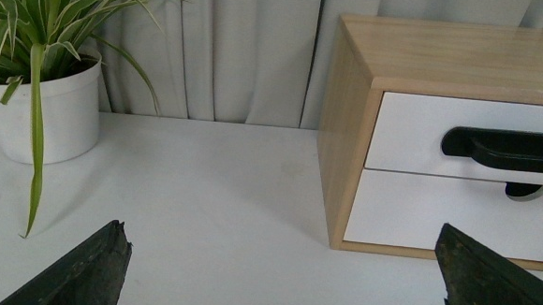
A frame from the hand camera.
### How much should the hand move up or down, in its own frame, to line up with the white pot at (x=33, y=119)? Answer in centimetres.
down by 8.8cm

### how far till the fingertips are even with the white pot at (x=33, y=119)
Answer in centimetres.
29.4cm

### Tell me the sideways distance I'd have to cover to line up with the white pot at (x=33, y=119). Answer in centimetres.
left by 23.5cm

